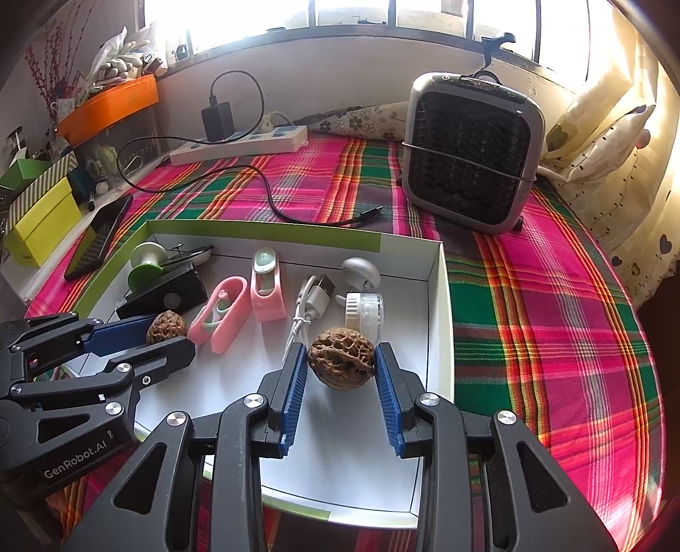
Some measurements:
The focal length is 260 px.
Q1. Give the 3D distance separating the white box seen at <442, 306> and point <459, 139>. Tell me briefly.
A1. The white box seen at <442, 306> and point <459, 139> are 0.139 metres apart.

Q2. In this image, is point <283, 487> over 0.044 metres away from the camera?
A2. Yes.

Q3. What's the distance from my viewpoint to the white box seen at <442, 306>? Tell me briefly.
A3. The white box seen at <442, 306> has a depth from the camera of 0.125 metres.

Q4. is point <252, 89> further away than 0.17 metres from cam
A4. Yes.

